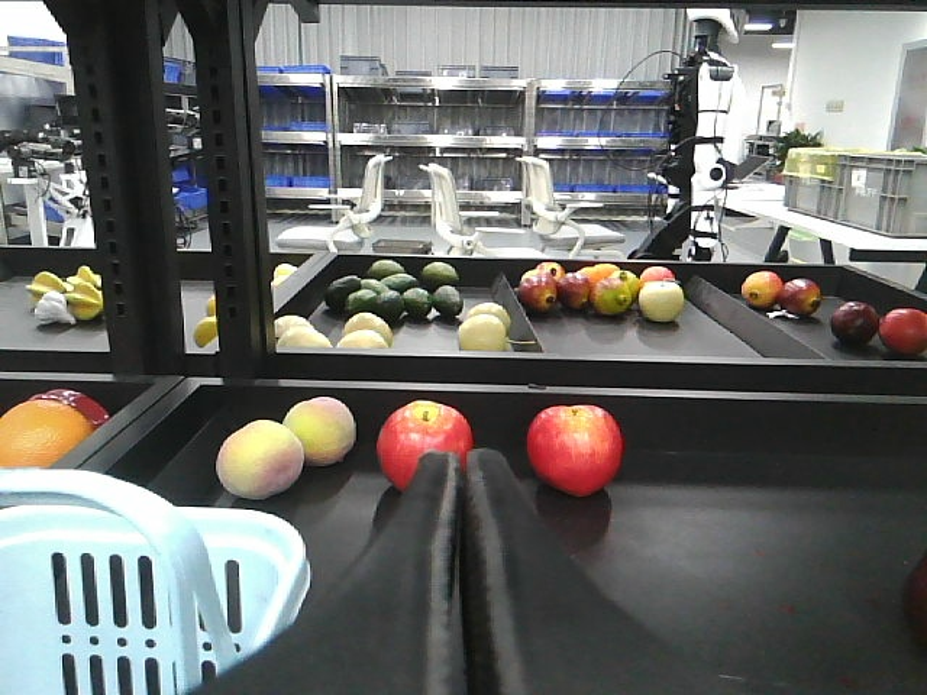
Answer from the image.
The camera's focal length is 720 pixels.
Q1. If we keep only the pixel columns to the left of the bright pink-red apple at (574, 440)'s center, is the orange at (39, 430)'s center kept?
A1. yes

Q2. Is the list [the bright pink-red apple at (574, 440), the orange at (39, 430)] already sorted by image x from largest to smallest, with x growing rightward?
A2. yes

